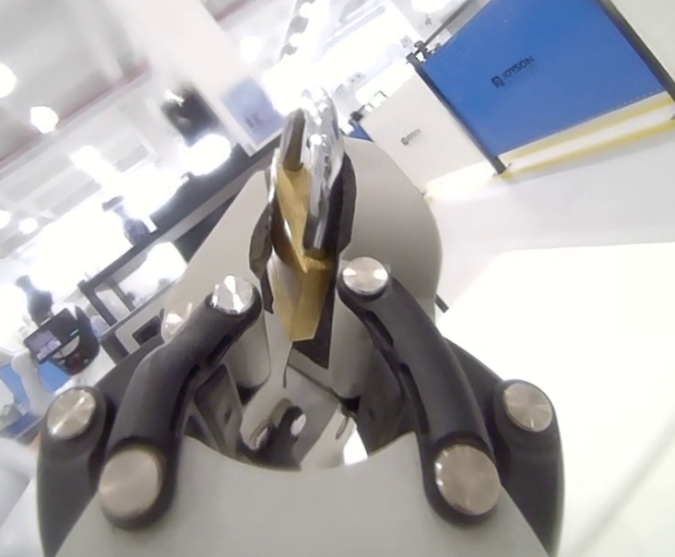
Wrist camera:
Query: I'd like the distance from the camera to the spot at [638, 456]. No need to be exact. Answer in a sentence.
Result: The spot at [638, 456] has a depth from the camera of 36 centimeters.
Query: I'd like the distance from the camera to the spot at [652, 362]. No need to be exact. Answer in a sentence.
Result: The spot at [652, 362] has a depth from the camera of 41 centimeters.
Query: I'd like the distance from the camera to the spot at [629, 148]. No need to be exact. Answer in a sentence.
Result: The spot at [629, 148] has a depth from the camera of 213 centimeters.
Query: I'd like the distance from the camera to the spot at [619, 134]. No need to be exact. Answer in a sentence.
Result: The spot at [619, 134] has a depth from the camera of 227 centimeters.
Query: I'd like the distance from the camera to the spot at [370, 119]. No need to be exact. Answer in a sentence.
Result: The spot at [370, 119] has a depth from the camera of 392 centimeters.
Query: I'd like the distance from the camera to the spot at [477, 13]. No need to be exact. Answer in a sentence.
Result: The spot at [477, 13] has a depth from the camera of 235 centimeters.
